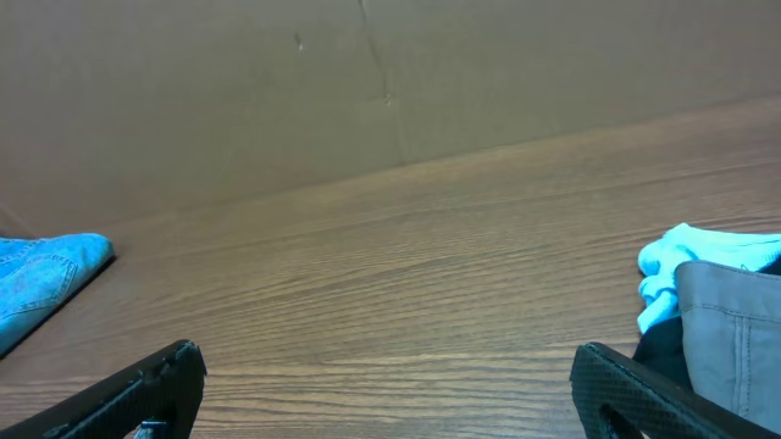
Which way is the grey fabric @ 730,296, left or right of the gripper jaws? right
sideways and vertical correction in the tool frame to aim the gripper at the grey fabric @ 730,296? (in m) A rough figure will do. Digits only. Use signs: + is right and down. (0.21, 0.07)
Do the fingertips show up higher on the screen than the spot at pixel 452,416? yes
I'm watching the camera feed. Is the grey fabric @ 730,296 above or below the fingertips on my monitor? above
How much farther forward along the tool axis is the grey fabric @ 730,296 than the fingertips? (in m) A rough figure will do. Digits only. 0.12
